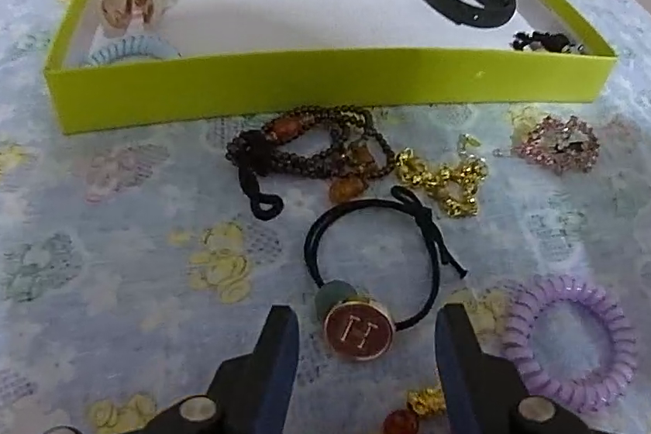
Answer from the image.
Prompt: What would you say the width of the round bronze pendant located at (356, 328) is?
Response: Roughly 2.0 cm.

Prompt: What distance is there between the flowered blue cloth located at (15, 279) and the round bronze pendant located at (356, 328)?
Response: Roughly 11.8 cm.

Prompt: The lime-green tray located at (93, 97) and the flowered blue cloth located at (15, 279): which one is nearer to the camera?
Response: The flowered blue cloth.

